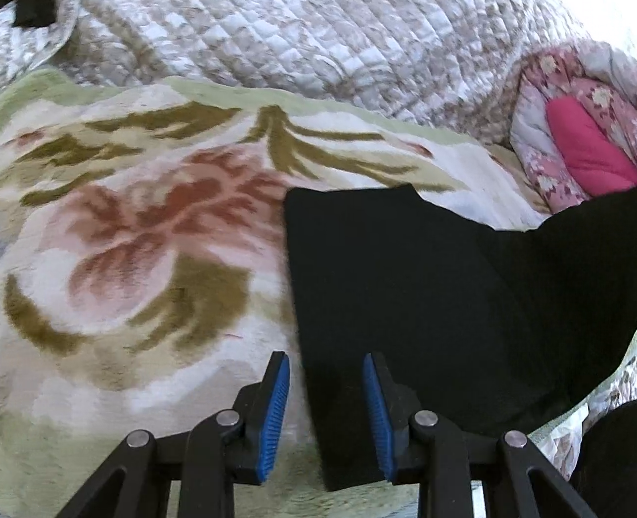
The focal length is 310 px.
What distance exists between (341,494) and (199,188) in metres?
0.23

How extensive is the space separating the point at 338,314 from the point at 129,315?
12.1cm

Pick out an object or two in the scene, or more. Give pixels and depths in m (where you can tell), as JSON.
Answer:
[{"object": "rolled pink floral comforter", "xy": [606, 143]}, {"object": "black pants", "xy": [428, 316], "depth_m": 0.186}, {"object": "floral fleece blanket", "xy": [121, 257], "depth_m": 0.175}, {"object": "quilted beige bedspread", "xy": [280, 15]}]

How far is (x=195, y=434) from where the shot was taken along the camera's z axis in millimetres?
68

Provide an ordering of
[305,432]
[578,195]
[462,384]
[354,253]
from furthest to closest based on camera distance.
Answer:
[578,195]
[354,253]
[462,384]
[305,432]

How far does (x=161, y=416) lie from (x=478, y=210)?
36.2 centimetres

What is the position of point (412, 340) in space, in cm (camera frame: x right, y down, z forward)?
(5.6, 4.8, 17.1)

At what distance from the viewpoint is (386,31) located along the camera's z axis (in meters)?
0.38

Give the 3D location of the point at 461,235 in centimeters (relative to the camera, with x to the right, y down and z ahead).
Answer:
(13.4, -2.3, 26.2)

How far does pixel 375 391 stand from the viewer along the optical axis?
92 mm

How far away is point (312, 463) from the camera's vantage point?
0.389 ft

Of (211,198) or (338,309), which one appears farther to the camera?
(211,198)

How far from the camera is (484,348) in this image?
17.8cm

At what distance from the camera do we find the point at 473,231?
27.4 cm

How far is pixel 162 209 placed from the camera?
0.682 feet

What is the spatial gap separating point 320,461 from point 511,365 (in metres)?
0.15

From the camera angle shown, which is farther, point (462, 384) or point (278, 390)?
point (462, 384)

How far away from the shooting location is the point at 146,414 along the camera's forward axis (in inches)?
4.45
